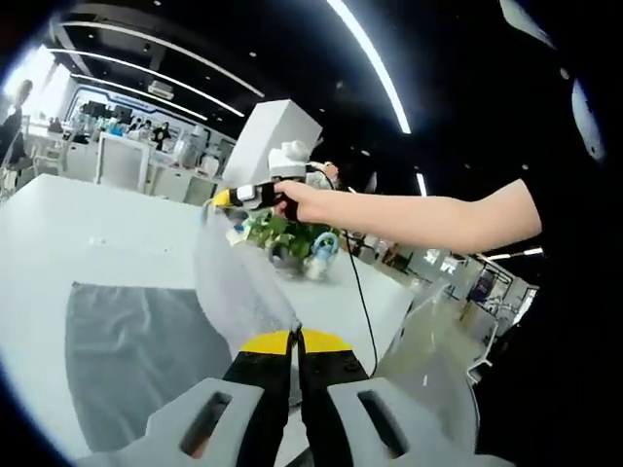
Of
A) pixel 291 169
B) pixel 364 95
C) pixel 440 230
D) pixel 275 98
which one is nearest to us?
pixel 440 230

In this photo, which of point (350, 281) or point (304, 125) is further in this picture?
point (304, 125)

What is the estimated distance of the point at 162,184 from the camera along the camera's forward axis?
7.239 ft

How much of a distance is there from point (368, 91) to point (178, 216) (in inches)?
110.26

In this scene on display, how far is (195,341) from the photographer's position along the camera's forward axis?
286 millimetres

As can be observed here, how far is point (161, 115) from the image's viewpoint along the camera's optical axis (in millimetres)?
4337

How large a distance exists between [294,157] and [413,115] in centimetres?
294.6

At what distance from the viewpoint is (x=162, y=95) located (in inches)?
154.35

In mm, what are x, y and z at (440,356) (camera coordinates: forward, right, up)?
(2071, 1957, -1711)

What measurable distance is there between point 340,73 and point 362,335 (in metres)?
2.930

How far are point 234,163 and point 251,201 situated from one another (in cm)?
382.8

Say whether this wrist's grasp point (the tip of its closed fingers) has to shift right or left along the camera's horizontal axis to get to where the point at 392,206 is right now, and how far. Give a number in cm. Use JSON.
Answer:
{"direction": "right", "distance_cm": 12.5}

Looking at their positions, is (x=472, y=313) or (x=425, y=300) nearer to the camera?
(x=425, y=300)

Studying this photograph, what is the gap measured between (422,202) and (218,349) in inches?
15.66

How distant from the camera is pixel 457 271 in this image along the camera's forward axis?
17.217ft

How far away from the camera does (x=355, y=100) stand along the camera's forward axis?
2.574m

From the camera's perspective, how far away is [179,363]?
0.737 feet

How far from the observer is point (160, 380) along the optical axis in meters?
0.175

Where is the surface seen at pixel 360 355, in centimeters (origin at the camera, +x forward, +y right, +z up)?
(45.7, 15.0, -31.0)

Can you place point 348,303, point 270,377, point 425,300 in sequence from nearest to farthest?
point 270,377, point 348,303, point 425,300

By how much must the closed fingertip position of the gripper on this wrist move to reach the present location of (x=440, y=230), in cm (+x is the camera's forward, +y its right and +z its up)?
(10.8, 18.7, 5.9)

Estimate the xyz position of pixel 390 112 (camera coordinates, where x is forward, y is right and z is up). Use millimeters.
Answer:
(2455, 1302, 1843)

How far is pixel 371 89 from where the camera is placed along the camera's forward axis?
7.069 feet

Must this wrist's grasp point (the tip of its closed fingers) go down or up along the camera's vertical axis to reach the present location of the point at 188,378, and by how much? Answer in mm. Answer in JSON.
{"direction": "down", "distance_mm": 154}

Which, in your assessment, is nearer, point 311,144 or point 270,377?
point 270,377

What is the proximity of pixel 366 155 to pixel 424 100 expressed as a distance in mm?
2414

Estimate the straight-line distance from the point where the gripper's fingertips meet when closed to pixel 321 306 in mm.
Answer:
562
